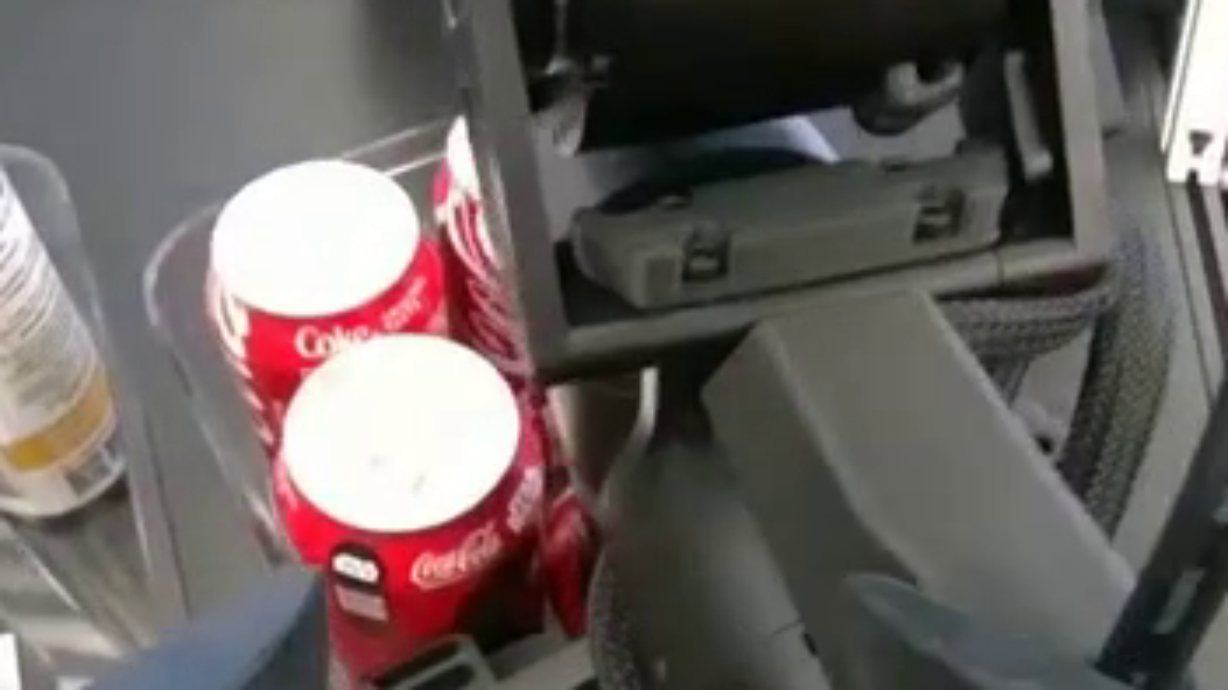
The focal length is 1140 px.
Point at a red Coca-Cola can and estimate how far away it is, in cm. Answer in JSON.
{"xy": [323, 253], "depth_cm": 34.3}
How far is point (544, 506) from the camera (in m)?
0.315
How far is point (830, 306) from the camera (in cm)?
15.6
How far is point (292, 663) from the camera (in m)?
0.092
